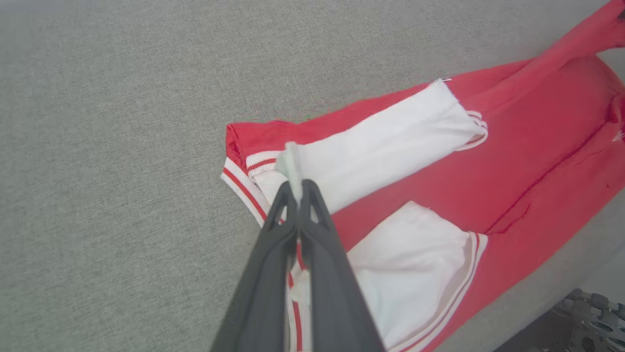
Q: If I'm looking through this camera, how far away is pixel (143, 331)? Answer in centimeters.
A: 17.6 cm
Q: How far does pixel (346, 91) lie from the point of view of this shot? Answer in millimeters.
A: 252 mm
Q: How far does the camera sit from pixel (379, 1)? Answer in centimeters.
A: 30.4 cm
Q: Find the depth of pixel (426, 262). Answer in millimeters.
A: 200 mm
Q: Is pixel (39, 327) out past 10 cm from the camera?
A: Yes
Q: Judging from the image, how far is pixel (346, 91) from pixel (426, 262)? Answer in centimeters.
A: 16.0 cm
